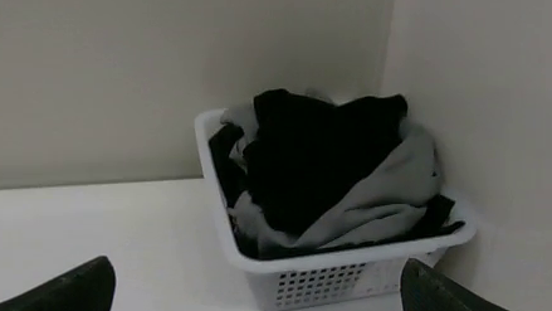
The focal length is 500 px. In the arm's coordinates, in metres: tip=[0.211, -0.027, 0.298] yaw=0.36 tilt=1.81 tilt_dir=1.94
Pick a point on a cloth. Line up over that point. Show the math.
Cloth: at (382, 208)
Spot straight below the gripper: below the picture
Offset right in the picture ≈ 0.112 m
Offset up in the picture ≈ 0.291 m
Picture right, in the arm's axes = (cos(yaw), sin(yaw)) = (cos(0.36), sin(0.36)) = (0.936, 0.352)
Picture up, in the arm's axes = (-sin(yaw), cos(yaw)) = (-0.352, 0.936)
Move = offset right × picture right + offset up × picture up = 0.112 × (0.936, 0.352) + 0.291 × (-0.352, 0.936) = (0.002, 0.312) m
Target = tip + move = (0.211, -0.027) + (0.002, 0.312) = (0.213, 0.285) m
Length of the move = √(0.002² + 0.312²) = 0.312 m
Already lined up (within 0.02 m)? 0.312 ≥ 0.02, so no
